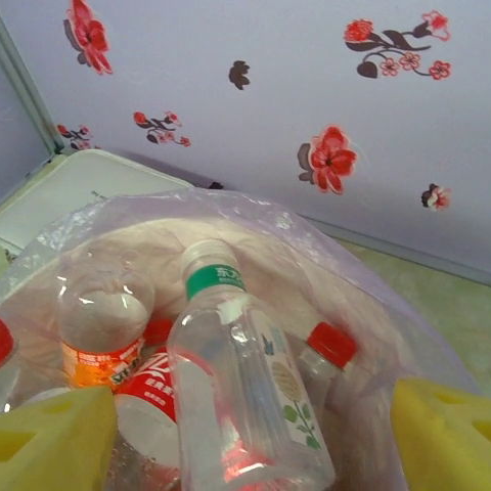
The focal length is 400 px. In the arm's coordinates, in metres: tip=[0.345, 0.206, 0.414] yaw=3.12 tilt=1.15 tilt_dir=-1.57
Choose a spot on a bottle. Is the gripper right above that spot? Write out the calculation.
Bottle: pixel (250, 435)
Spot straight below the gripper: (268, 484)
Error right in the picture ≈ -0.007 m
Error up in the picture ≈ 0.019 m
Picture right, in the arm's axes = (cos(yaw), sin(yaw)) = (cos(3.12), sin(3.12)) = (-1.000, 0.022)
Picture up, in the arm's axes = (-sin(yaw), cos(yaw)) = (-0.022, -1.000)
Move = error right × picture right + error up × picture up = -0.007 × (-1.000, 0.022) + 0.019 × (-0.022, -1.000) = (0.007, -0.019) m
Goal = tip + move = (0.345, 0.206) + (0.007, -0.019) = (0.352, 0.187) m
Length of the move = √(0.007² + (-0.019)²) = 0.02025 m
Lined up (within 0.02 m)? 0.02025 ≥ 0.02, so no
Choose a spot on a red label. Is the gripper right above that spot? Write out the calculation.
Red label: pixel (150, 384)
Spot straight below the gripper: (268, 484)
Error right in the picture ≈ -0.069 m
Error up in the picture ≈ 0.063 m
Picture right, in the arm's axes = (cos(yaw), sin(yaw)) = (cos(3.12), sin(3.12)) = (-1.000, 0.022)
Picture up, in the arm's axes = (-sin(yaw), cos(yaw)) = (-0.022, -1.000)
Move = error right × picture right + error up × picture up = -0.069 × (-1.000, 0.022) + 0.063 × (-0.022, -1.000) = (0.068, -0.065) m
Goal = tip + move = (0.345, 0.206) + (0.068, -0.065) = (0.413, 0.141) m
Length of the move = √(0.068² + (-0.065)²) = 0.094 m
Lined up (within 0.02 m)? 0.094 ≥ 0.02, so no
